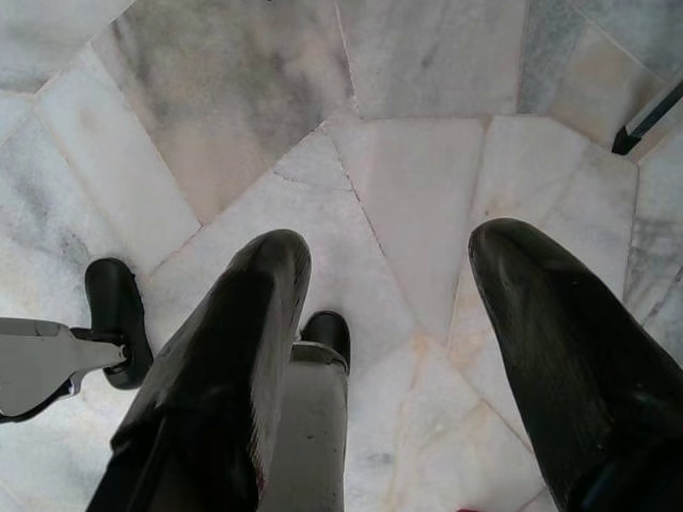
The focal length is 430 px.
The estimated depth of the spot at pixel (x=400, y=190) from the camera is 63.9 centimeters.
Along the camera's viewing axis, the spot at pixel (x=388, y=68) is 63.1 centimeters out.
Straight-line distance, the spot at pixel (x=487, y=159) to the spot at pixel (x=298, y=222): 29.9 centimeters.
As the crow flies, the spot at pixel (x=29, y=95) to the spot at pixel (x=400, y=190) is 56.8 centimeters.
Looking through the camera, the spot at pixel (x=487, y=159) is about 64.0 centimeters away.
The spot at pixel (x=163, y=211) lies at roughly 63.9 centimeters from the camera.
Measured from the camera, the spot at pixel (x=629, y=234) is 65.4 centimeters away.
The spot at pixel (x=29, y=95) appears at a camera distance of 63.1 centimeters.
